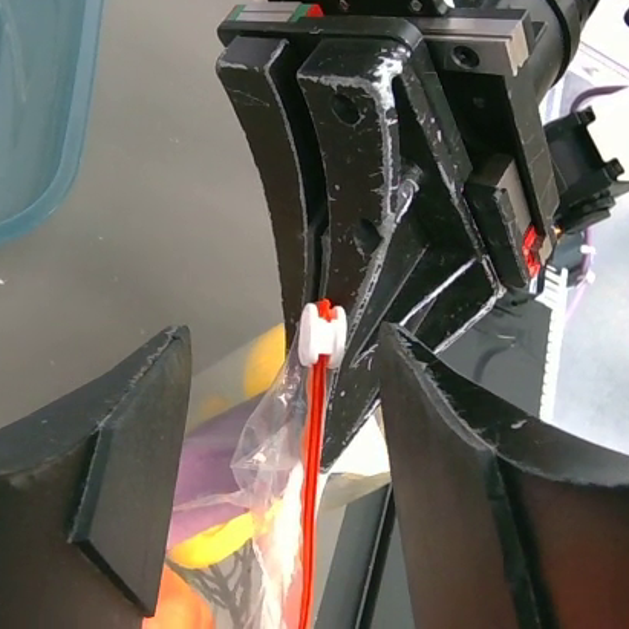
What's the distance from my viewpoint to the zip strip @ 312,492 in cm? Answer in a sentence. The z-distance from the camera to the zip strip @ 312,492 is 17.1 centimeters.
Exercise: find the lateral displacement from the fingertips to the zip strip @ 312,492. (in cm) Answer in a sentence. The arm's lateral step to align the jaws with the zip strip @ 312,492 is 0.9 centimeters to the right.
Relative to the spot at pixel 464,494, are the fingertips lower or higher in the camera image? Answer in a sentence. The fingertips are higher in the camera image.
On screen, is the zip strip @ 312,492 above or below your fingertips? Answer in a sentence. The zip strip @ 312,492 appears below the fingertips in the picture.
